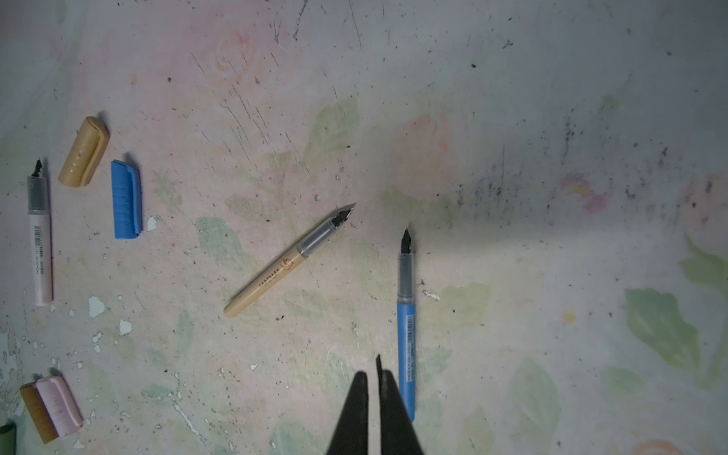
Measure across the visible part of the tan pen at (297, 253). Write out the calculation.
True span ≈ 12.5 cm
Edges: (224, 314), (352, 208)
Apparent span = √((352 - 224)² + (314 - 208)²) = 166 px
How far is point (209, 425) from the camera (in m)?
0.22
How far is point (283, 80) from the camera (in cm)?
17.6
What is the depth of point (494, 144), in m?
0.15
